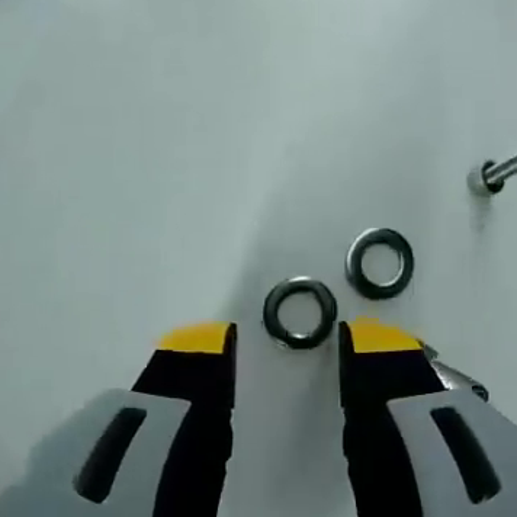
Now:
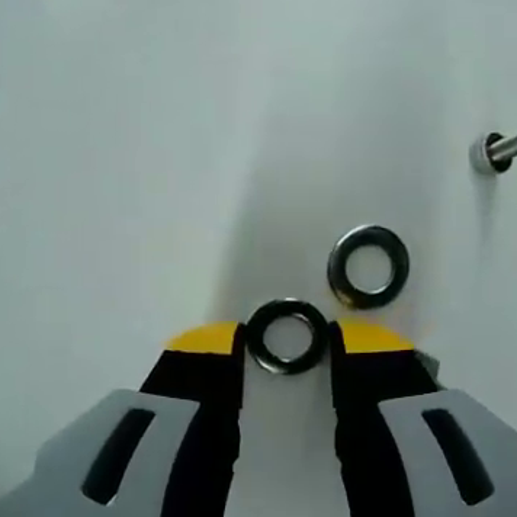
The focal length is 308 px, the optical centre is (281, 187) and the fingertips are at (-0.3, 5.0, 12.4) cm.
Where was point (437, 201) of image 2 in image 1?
[439, 214]
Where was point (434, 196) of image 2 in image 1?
[436, 210]
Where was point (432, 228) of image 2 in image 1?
[432, 238]
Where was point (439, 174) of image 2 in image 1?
[441, 192]
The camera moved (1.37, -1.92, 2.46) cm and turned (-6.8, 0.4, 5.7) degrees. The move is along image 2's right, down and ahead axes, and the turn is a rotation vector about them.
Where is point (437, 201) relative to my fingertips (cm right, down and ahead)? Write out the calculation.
In image 1: (439, 214)
Lens distortion: noticeable, but triangulation still works here
Corrected for the turn = (439, 214) rotated by (6.8, -0.4, -5.7) degrees = (436, 162)
Parallax in y = 162 - 201 = -39 px
Pixels from centre = 162 - 187 = -25 px
Depth = (focal length · move down - pixels from centre · move ahead) / parallax = (308 · (-1.92) - (-25) · 2.46) / (-39) = (-591.36 - (-61.5)) / (-39) = -529.86 / (-39) = 13.6 cm
Right of the camera ≈ 7.6 cm
Down from the camera ≈ 0.7 cm
From the fingertips = (right, down, depth) - fingertips = (7.6, 0.7, 13.6) - (-0.3, 5.0, 12.4) = (7.9, -4.3, 1.2) cm
Between the fingers? no
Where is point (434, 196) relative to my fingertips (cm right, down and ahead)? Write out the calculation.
In image 1: (436, 210)
Lens distortion: noticeable, but triangulation still works here
Corrected for the turn = (436, 210) rotated by (6.8, -0.4, -5.7) degrees = (433, 158)
Parallax in y = 158 - 196 = -38 px
Pixels from centre = 158 - 187 = -29 px
Depth = (focal length · move down - pixels from centre · move ahead) / parallax = (308 · (-1.92) - (-29) · 2.46) / (-38) = (-591.36 - (-71.34)) / (-38) = -520.02 / (-38) = 13.7 cm
Right of the camera ≈ 7.5 cm
Down from the camera ≈ 0.5 cm
From the fingertips = (right, down, depth) - fingertips = (7.5, 0.5, 13.7) - (-0.3, 5.0, 12.4) = (7.8, -4.5, 1.3) cm
Between the fingers? no
